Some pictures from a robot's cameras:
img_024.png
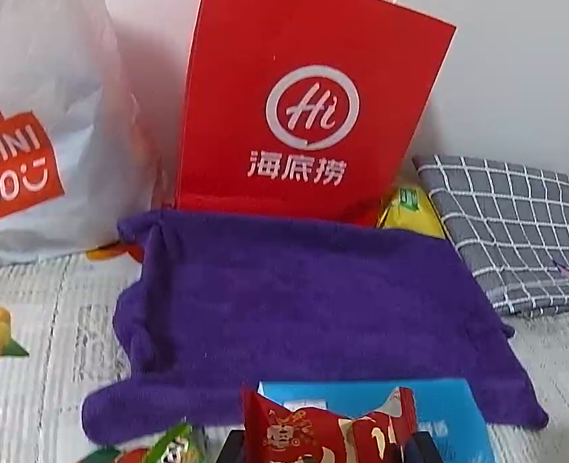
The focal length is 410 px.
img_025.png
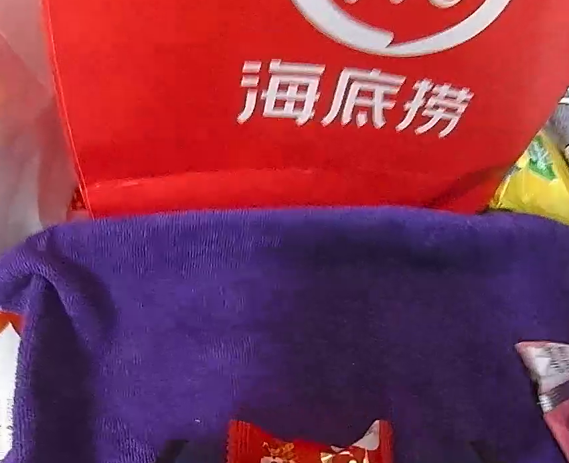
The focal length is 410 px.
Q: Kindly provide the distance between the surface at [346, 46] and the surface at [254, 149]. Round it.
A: 6 centimeters.
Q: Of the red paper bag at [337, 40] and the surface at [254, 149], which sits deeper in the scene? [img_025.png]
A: The surface at [254, 149].
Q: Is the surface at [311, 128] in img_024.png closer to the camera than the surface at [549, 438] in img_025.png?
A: No.
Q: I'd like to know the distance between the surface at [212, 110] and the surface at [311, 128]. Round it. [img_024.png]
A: 9 centimeters.
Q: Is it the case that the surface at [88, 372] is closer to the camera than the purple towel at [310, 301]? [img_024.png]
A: Yes.
